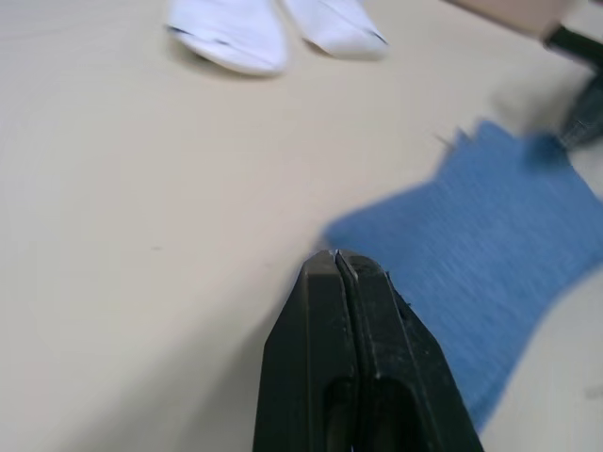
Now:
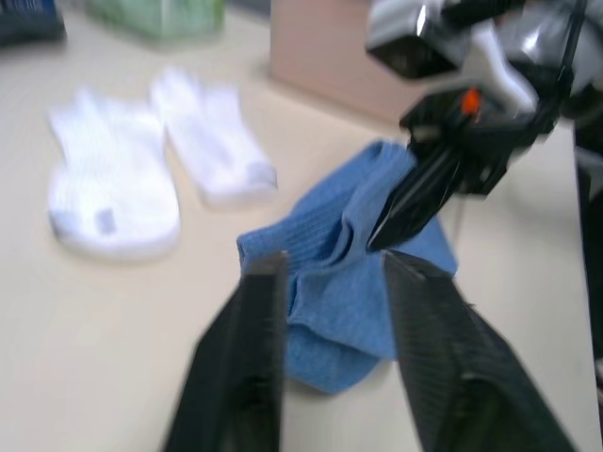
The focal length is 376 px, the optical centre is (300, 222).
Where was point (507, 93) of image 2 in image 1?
out of view
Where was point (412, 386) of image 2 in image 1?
on the gripper
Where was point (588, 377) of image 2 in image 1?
out of view
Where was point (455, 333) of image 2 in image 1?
on the gripper
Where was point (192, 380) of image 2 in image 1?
on the gripper
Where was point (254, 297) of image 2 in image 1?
on the gripper
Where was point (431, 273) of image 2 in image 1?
on the gripper
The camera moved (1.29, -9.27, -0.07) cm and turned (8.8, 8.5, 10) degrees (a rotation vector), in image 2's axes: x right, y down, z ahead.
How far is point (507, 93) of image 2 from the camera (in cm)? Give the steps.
Match in image 1: out of view, so can't triangulate
Depth by eye ≈ 20.1 cm
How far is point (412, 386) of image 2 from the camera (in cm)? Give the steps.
Match in image 1: it moves with the camera, so can't triangulate
Depth by eye ≈ 7.5 cm
